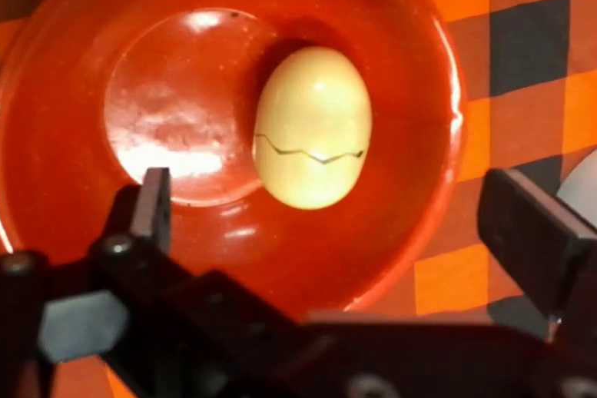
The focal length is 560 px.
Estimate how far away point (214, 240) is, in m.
0.252
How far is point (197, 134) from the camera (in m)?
0.244
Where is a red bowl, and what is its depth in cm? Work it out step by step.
Location: (54, 116)
Edges: (12, 53), (459, 148)
Size in pixels = √((459 - 12)² + (148 - 53)²) = 457 px
True size ≈ 15.6 cm
Depth = focal length × true size / size in pixels = 560 × 15.6 / 457 = 19.1 cm
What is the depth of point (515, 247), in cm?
14.3
